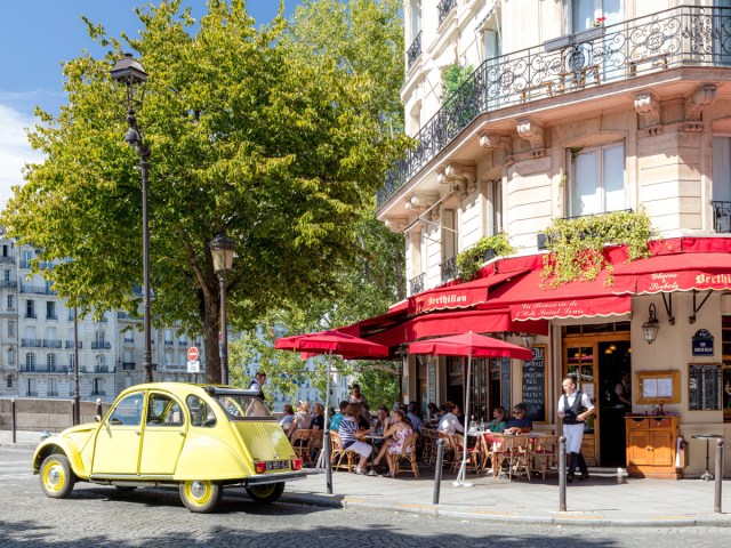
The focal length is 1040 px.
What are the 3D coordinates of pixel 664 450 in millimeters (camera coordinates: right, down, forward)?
(4991, 2949, 17328)

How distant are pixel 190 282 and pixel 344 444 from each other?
983 cm

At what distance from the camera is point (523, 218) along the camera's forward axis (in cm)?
1991

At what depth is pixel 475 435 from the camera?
17.8m

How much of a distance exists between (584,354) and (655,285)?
345 centimetres

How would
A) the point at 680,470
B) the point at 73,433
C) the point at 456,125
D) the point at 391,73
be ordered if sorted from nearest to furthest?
the point at 73,433, the point at 680,470, the point at 456,125, the point at 391,73

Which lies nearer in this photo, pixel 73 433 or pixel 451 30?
pixel 73 433

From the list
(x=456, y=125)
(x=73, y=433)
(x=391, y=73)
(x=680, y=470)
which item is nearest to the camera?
(x=73, y=433)

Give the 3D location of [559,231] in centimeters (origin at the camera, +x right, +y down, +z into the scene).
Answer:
(353, -78, 1891)

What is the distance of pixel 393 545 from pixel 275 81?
656 inches

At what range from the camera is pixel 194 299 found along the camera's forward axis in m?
27.4

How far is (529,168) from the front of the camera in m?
19.9

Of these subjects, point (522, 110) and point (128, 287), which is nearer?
point (522, 110)

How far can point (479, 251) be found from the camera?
2148cm

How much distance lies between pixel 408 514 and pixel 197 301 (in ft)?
50.9

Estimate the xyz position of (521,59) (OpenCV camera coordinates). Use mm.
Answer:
(2941, -4040, 19562)

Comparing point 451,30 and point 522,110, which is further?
point 451,30

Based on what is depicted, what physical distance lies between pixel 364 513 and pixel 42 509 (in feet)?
13.5

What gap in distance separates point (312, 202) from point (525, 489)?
10876 mm

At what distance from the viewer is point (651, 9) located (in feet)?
59.5

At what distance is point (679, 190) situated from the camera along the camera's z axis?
17734 mm

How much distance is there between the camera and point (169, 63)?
83.1ft

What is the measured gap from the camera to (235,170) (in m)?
23.0
